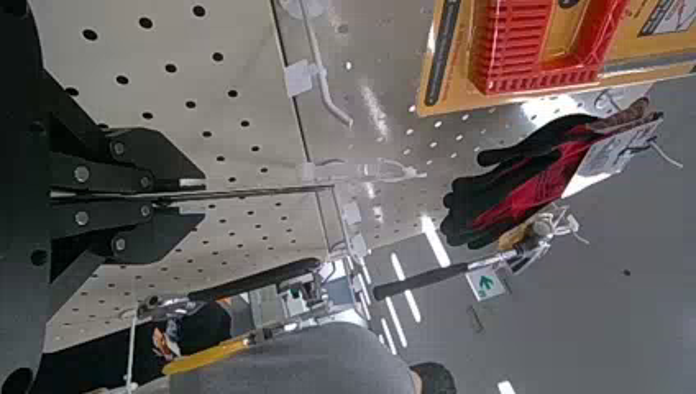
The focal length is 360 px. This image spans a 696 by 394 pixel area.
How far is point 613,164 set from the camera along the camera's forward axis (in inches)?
14.52

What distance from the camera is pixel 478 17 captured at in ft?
0.526

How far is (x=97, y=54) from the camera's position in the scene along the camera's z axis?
0.649 ft

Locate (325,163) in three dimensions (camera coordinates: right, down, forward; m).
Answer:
(-0.023, -0.036, 0.335)

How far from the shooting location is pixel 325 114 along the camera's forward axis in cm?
28.7

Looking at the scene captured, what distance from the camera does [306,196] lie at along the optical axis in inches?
14.60

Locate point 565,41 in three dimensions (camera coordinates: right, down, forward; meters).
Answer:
(0.114, -0.085, 0.187)

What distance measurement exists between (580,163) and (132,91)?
14.56 inches

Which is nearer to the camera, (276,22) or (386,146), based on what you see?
(276,22)

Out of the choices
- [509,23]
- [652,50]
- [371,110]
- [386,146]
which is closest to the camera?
[509,23]

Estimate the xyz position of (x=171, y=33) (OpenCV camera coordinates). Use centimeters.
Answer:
(-10.1, -9.5, 20.1)

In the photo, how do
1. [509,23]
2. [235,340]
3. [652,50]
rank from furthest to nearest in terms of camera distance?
[235,340] → [652,50] → [509,23]

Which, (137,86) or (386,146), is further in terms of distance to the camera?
(386,146)

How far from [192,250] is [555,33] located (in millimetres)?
371

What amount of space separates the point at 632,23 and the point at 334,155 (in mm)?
226

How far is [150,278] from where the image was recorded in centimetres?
40.3

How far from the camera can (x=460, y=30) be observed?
0.164 metres

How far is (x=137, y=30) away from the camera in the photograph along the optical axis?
19.4cm

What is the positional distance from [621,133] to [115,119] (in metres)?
0.410

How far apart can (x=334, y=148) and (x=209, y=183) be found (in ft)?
0.373

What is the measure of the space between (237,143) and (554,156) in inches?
10.44

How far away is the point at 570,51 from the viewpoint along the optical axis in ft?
0.631

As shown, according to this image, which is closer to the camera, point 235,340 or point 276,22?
point 276,22
